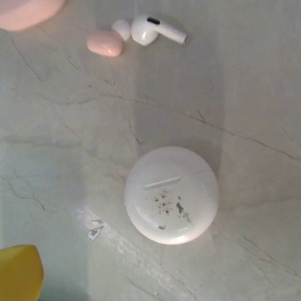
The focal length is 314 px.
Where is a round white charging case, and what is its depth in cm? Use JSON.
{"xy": [171, 195], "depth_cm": 15.5}
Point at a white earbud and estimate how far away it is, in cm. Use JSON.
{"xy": [155, 30], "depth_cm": 17.3}
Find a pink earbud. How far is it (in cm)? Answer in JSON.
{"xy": [104, 44], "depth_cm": 18.0}
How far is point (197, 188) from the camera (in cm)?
15.7
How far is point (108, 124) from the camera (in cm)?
18.7
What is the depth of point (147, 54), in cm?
18.4
